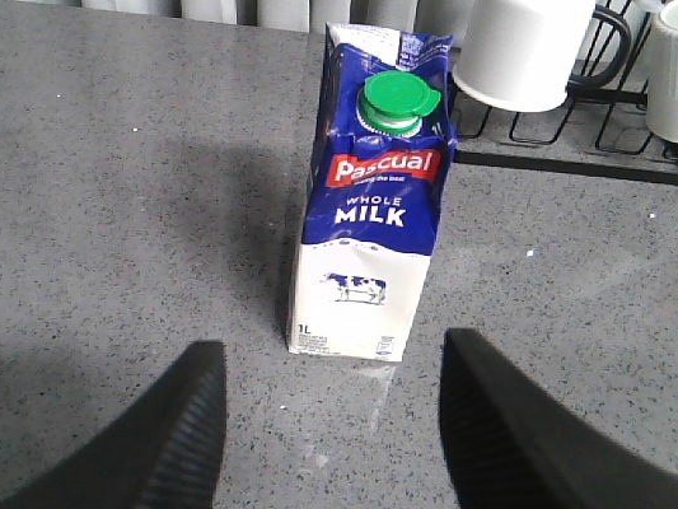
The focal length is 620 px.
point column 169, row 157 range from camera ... 52 centimetres.
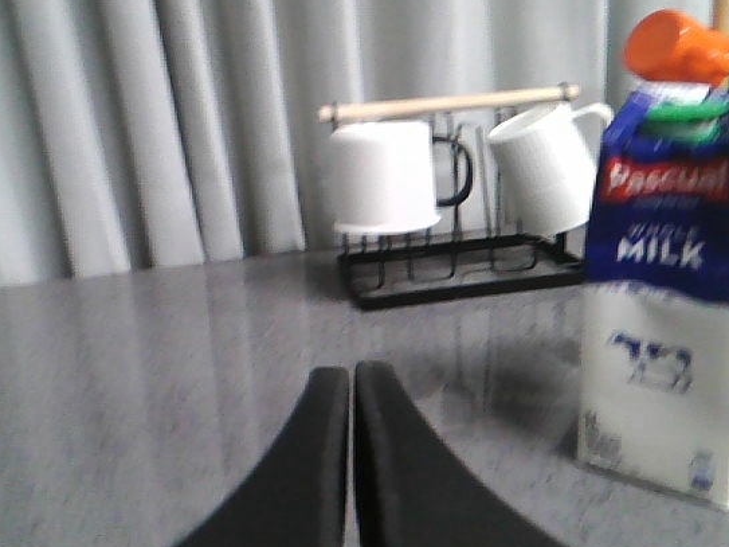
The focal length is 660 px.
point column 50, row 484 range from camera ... 38 centimetres.
